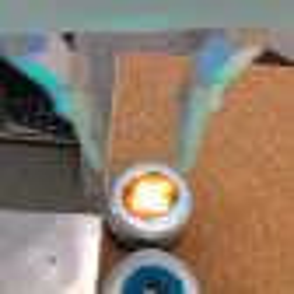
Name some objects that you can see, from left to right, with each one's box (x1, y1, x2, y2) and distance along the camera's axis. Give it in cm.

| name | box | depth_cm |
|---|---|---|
| silver metal plate | [0, 210, 102, 294] | 70.4 |
| black keyboard | [7, 74, 77, 140] | 172.1 |

